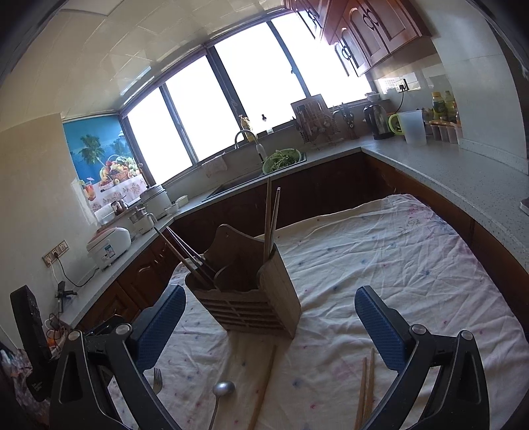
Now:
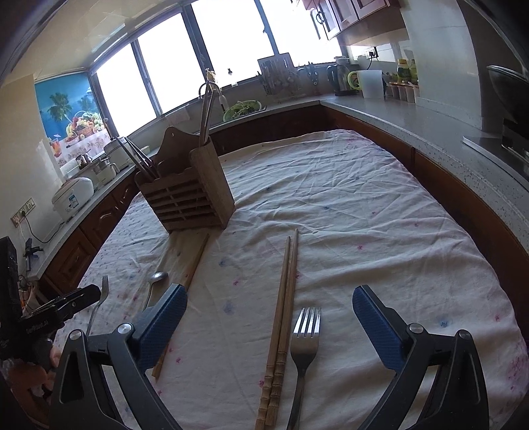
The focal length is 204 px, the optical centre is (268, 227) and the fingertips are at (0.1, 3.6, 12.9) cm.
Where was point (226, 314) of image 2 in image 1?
out of view
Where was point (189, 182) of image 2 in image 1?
[255, 302]
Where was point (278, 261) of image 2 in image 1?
[355, 386]
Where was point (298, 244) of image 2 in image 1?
[375, 365]
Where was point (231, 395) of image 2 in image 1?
out of view
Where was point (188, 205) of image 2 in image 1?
[253, 318]
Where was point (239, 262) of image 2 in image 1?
[314, 384]
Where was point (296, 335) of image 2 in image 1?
out of view
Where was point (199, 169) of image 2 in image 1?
[268, 291]
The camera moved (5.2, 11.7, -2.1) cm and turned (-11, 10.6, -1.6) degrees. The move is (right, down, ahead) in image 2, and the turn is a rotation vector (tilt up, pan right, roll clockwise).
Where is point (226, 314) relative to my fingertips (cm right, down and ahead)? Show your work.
In image 1: out of view, so can't triangulate
Depth ≈ 20.7 cm
Right of the camera ≈ -4.6 cm
Down from the camera ≈ 9.7 cm
From the fingertips = (right, down, depth) - fingertips = (-4.6, 9.7, 20.7) - (0.1, 3.6, 12.9) = (-4.7, 6.1, 7.8) cm
Would the fingertips close on that exact spot? no
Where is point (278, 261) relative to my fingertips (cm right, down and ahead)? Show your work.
In image 1: (355, 386)
Lens distortion: too large to triangulate
Depth ≈ 24.8 cm
Right of the camera ≈ 1.2 cm
Down from the camera ≈ 4.3 cm
From the fingertips = (right, down, depth) - fingertips = (1.2, 4.3, 24.8) - (0.1, 3.6, 12.9) = (1.1, 0.7, 11.9) cm
Would the fingertips close on that exact spot? no
